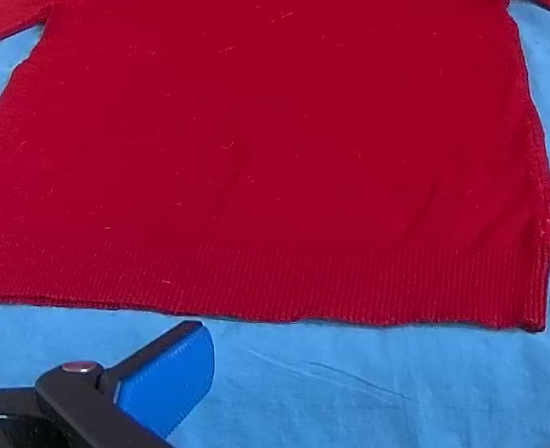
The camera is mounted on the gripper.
Prompt: Am I right that the sweater near column 266, row 114 is closer to the camera than pixel column 0, row 44, or not?
A: No
B: Yes
Response: B

Prompt: Tell me the distance from the camera to pixel column 131, row 38.
A: 49cm
B: 26cm
C: 8cm
D: 14cm
Response: A

Prompt: Please determine whether pixel column 493, row 294 is closer to the camera than pixel column 238, row 19.
A: Yes
B: No
Response: A

Prompt: closer to camera: pixel column 386, row 121 or pixel column 244, row 44?
A: pixel column 386, row 121
B: pixel column 244, row 44
Response: A

